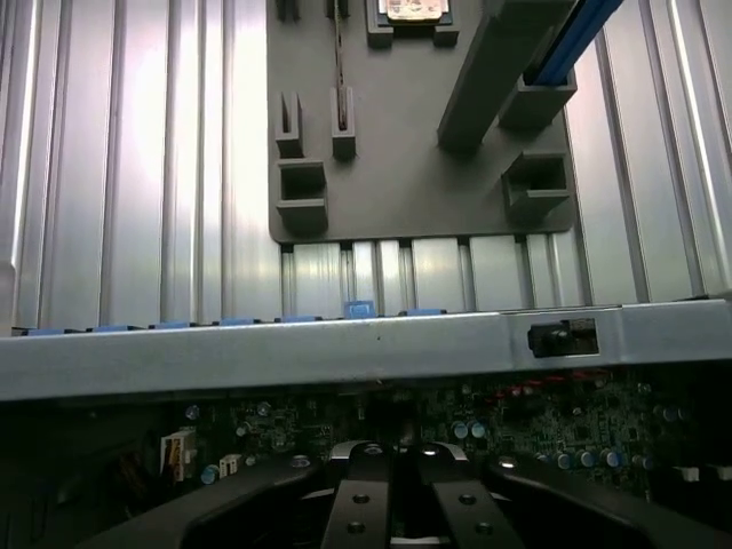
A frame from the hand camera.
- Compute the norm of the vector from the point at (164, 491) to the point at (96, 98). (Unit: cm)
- 28 centimeters
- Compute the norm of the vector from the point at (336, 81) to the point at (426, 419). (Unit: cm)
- 24 centimeters
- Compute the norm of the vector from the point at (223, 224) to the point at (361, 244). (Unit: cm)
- 10 centimeters
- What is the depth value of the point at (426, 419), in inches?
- 11 inches
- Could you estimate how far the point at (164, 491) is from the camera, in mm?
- 215 millimeters
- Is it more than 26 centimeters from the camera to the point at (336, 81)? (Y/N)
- Y
